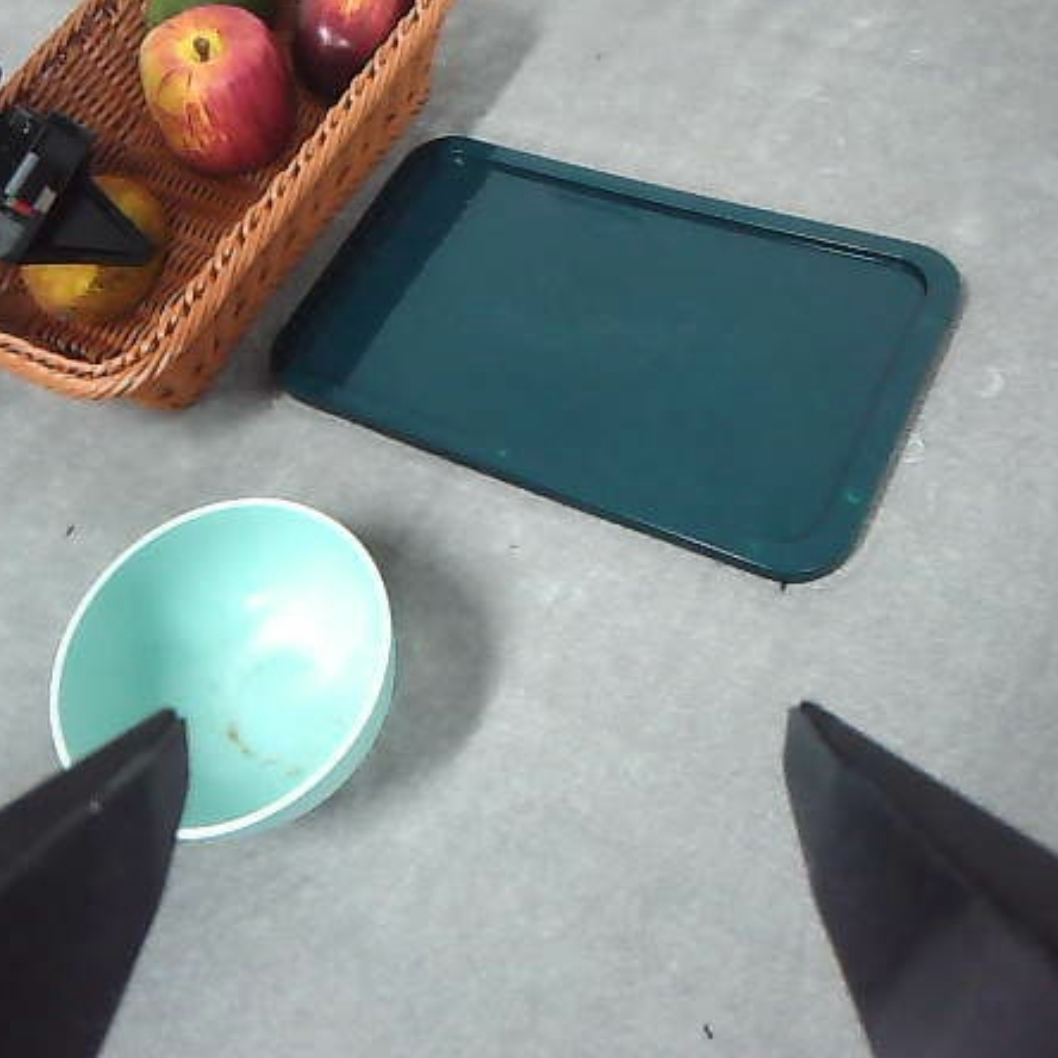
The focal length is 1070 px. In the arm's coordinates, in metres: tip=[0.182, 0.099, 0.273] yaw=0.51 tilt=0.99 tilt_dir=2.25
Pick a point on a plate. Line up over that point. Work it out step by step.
Plate: at (625, 346)
Where the gripper would land: (681, 1039)
Error right in the image: about 0.002 m
Error up in the image: about 0.260 m
Image right, in the arm's axes = (cos(yaw), sin(yaw)) = (cos(0.51), sin(0.51)) = (0.873, 0.488)
Image up, in the arm's axes = (-sin(yaw), cos(yaw)) = (-0.488, 0.873)
Move = error right * image right + error up * image up = 0.002 * (0.873, 0.488) + 0.260 * (-0.488, 0.873) = (-0.125, 0.228) m
New position = tip + move = (0.182, 0.099) + (-0.125, 0.228) = (0.057, 0.327) m
Distance to move = sqrt((-0.125)^2 + 0.228^2) = 0.260 m
Lined up already (within 0.02 m)? 0.260 >= 0.02, so no
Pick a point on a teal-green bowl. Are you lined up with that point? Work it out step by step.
Teal-green bowl: at (227, 661)
Where the gripper would land: (681, 1039)
Error right in the image: about -0.162 m
Error up in the image: about 0.132 m
Image right, in the arm's axes = (cos(yaw), sin(yaw)) = (cos(0.51), sin(0.51)) = (0.873, 0.488)
Image up, in the arm's axes = (-sin(yaw), cos(yaw)) = (-0.488, 0.873)
Move = error right * image right + error up * image up = -0.162 * (0.873, 0.488) + 0.132 * (-0.488, 0.873) = (-0.206, 0.036) m
New position = tip + move = (0.182, 0.099) + (-0.206, 0.036) = (-0.024, 0.135) m
Distance to move = sqrt((-0.206)^2 + 0.036^2) = 0.209 m
Lined up (within 0.02 m)? 0.209 >= 0.02, so no
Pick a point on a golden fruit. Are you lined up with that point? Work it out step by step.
Golden fruit: at (96, 270)
Where the gripper would land: (681, 1039)
Error right in the image: about -0.227 m
Error up in the image: about 0.305 m
Image right, in the arm's axes = (cos(yaw), sin(yaw)) = (cos(0.51), sin(0.51)) = (0.873, 0.488)
Image up, in the arm's axes = (-sin(yaw), cos(yaw)) = (-0.488, 0.873)
Move = error right * image right + error up * image up = -0.227 * (0.873, 0.488) + 0.305 * (-0.488, 0.873) = (-0.347, 0.155) m
New position = tip + move = (0.182, 0.099) + (-0.347, 0.155) = (-0.165, 0.254) m
Distance to move = sqrt((-0.347)^2 + 0.155^2) = 0.380 m
Lined up (within 0.02 m)? 0.380 >= 0.02, so no
